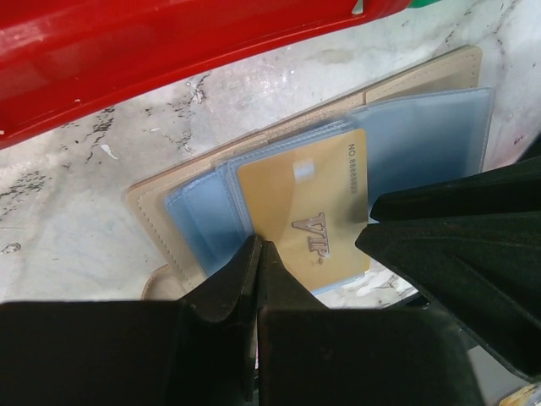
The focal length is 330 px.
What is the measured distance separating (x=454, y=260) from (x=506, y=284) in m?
0.017

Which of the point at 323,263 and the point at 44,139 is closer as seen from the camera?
the point at 44,139

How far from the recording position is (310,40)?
118 mm

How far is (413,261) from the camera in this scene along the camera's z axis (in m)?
0.132

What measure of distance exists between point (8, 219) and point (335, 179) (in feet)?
0.408

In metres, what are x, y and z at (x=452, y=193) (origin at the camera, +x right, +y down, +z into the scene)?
(0.076, -0.006, 0.139)

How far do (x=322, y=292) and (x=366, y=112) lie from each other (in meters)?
0.101

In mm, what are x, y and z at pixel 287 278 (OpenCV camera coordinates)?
(4, 21, 96)

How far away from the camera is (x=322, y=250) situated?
0.166 metres

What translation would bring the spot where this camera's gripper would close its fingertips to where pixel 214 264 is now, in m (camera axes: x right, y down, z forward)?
(-0.020, 0.007, 0.000)

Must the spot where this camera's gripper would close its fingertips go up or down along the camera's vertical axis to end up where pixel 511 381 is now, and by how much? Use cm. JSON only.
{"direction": "down", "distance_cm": 24.7}

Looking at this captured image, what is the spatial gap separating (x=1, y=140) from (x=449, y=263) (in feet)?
0.454

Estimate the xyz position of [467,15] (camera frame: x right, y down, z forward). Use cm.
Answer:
(8.1, -8.0, 13.6)

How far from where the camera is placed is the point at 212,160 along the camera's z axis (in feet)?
0.420

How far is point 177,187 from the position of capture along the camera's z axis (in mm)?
128

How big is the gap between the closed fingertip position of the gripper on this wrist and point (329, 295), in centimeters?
8.0

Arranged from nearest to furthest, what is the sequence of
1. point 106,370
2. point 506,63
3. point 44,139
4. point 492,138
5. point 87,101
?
1. point 106,370
2. point 87,101
3. point 44,139
4. point 506,63
5. point 492,138

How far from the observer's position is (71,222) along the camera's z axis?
122 mm

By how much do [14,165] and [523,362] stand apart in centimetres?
18.6

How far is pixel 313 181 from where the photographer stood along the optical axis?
0.468ft

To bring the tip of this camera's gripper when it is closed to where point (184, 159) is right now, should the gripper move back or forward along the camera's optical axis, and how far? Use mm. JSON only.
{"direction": "back", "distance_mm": 24}

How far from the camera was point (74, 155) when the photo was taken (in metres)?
0.110

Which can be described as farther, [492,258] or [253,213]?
[253,213]

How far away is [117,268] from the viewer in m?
0.140

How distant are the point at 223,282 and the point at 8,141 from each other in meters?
0.060

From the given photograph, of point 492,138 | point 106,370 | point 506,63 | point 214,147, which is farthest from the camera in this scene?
point 492,138

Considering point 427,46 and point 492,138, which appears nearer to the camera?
point 427,46
